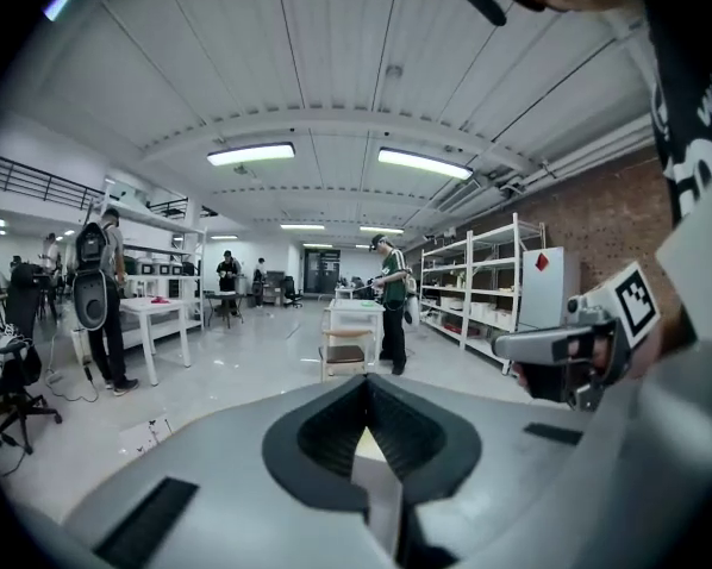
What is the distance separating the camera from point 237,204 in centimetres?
387.6

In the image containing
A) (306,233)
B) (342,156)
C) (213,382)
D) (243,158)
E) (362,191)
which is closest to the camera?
(213,382)

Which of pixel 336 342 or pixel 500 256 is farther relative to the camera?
pixel 500 256

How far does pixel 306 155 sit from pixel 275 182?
115.0 cm

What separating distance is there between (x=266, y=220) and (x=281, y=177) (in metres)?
2.095

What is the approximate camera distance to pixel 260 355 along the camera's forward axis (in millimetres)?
2303

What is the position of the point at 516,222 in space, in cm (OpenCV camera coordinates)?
(200.0, -79.8, 174.0)

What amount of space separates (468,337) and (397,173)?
10.394 ft

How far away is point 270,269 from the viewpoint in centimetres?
493.9

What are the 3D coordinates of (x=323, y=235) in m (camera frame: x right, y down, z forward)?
(-0.933, -1.411, 4.996)

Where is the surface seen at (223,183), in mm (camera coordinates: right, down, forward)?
(-2710, -2062, 2935)

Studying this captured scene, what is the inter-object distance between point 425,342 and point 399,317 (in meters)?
1.482

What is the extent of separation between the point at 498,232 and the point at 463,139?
1.369 m

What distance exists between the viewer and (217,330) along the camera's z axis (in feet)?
9.868

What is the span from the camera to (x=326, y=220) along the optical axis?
4917mm

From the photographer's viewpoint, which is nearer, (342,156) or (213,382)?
(213,382)

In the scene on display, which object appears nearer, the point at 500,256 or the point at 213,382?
the point at 213,382

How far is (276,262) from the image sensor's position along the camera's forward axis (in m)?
4.953

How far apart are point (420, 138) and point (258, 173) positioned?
2.738 m

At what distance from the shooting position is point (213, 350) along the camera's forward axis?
2.164m

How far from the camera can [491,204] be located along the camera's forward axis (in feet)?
9.265

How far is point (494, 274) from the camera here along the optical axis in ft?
9.185

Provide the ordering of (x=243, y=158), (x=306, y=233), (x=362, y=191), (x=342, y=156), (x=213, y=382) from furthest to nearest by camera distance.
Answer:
(x=306, y=233), (x=362, y=191), (x=342, y=156), (x=243, y=158), (x=213, y=382)
